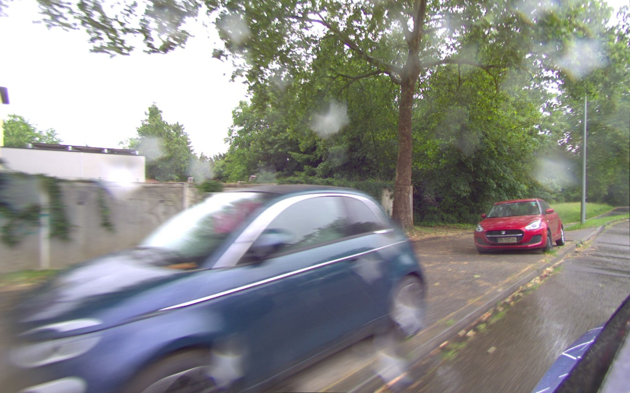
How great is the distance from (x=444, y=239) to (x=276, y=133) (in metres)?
22.7

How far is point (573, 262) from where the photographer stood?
7.39 meters

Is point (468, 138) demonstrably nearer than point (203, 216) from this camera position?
No

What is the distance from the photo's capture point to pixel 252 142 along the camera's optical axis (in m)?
31.4

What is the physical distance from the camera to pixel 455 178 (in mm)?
19238

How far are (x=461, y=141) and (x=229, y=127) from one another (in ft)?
85.6

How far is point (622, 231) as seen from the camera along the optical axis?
45.1 feet

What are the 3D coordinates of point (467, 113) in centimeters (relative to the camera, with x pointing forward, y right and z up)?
(1830, 882, 429)

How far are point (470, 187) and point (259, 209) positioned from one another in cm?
1888

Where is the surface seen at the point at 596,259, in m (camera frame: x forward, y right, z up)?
(7.83, 6.86, -1.54)

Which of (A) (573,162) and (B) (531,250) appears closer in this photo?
(B) (531,250)

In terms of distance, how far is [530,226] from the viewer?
810 cm

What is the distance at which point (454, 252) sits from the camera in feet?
30.2

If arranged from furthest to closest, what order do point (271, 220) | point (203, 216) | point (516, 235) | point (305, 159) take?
point (305, 159) > point (516, 235) > point (271, 220) > point (203, 216)

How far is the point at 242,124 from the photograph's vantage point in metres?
36.2

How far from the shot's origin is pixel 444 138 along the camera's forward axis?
23.4m

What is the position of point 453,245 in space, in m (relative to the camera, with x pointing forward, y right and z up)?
(10.79, 4.72, -1.67)

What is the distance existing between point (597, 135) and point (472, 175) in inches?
928

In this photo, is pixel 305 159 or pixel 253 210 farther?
pixel 305 159

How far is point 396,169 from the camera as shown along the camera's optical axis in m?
14.1

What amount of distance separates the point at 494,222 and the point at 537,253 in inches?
46.9

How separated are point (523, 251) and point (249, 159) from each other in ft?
90.6

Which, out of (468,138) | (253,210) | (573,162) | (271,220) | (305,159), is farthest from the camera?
(573,162)
